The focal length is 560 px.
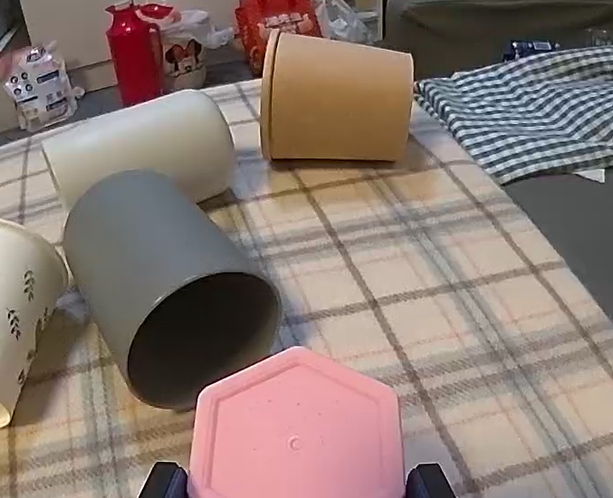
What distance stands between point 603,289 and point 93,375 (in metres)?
0.529

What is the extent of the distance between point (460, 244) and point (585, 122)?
1.943 feet

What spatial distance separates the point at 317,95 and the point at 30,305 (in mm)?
196

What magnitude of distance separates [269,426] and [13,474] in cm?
16.0

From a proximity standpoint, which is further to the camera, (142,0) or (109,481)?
(142,0)

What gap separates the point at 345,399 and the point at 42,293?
0.178 meters

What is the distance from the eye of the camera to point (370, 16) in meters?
1.879

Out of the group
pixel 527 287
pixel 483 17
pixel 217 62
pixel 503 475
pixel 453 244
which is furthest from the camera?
pixel 217 62

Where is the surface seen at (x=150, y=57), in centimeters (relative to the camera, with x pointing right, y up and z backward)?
(-42.0, 53.9, -143.8)

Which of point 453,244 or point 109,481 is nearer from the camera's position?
point 109,481

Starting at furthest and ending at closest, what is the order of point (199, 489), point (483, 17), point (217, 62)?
point (217, 62), point (483, 17), point (199, 489)

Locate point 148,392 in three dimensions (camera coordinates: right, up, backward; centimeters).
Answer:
(-6.5, -5.8, -21.8)

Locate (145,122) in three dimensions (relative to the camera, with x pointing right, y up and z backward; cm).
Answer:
(-8.8, 7.2, -29.6)

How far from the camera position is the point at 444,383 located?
23.8 cm

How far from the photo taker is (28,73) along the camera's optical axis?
4.954 feet

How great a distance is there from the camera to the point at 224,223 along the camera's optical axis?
1.082ft

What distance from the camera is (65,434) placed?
8.80 inches

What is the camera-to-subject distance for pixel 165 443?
220 millimetres

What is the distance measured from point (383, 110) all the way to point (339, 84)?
0.100 feet

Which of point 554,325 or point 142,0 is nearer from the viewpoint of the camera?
point 554,325

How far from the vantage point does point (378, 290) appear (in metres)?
0.282

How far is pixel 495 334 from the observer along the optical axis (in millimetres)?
257

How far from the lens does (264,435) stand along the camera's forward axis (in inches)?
4.68
